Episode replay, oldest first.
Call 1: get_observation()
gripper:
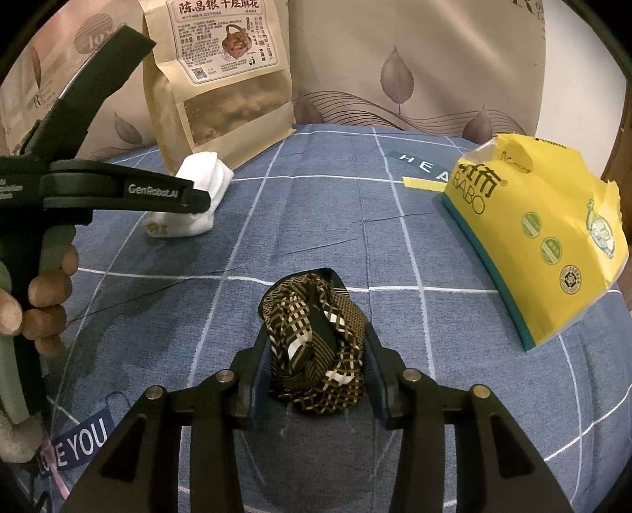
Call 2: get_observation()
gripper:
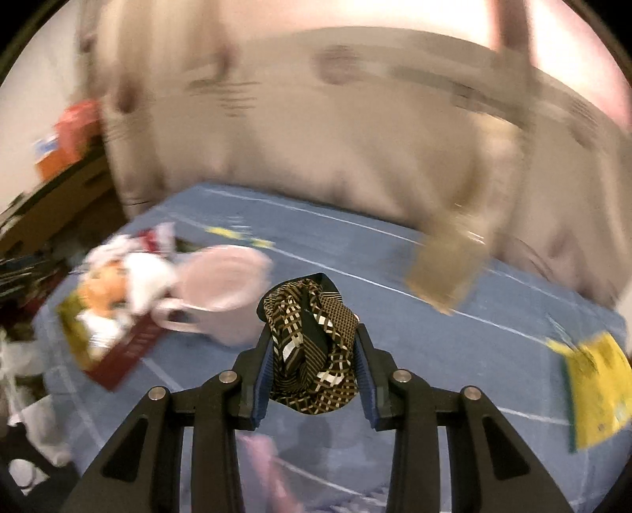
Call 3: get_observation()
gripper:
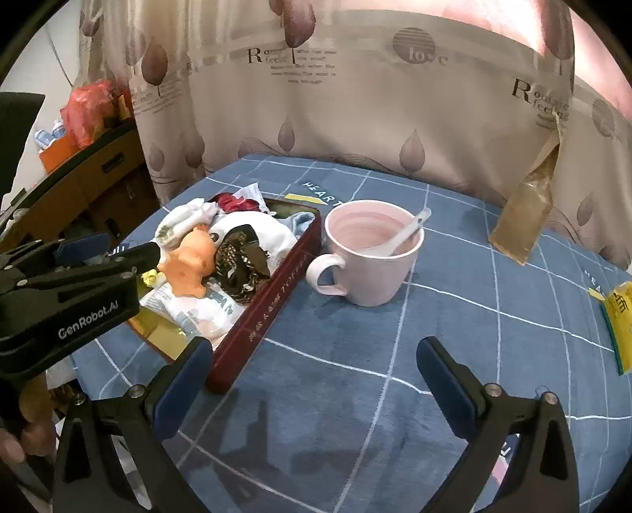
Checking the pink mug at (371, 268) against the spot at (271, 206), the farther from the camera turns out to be the spot at (271, 206).
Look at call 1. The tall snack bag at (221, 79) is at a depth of 172 mm.
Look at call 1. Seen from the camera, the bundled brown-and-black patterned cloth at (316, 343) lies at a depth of 97 mm.
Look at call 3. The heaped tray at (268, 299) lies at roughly 218 mm from the camera.
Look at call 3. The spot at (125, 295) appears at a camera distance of 83 mm.
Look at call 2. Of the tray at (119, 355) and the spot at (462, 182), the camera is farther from the spot at (462, 182).
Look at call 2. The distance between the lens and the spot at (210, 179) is 601 mm.
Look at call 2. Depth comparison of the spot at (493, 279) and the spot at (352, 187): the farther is the spot at (352, 187).
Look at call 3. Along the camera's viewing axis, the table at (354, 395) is 181 mm out.
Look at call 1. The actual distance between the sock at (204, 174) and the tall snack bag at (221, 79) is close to 106 mm.
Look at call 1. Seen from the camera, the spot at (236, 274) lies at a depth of 149 mm.
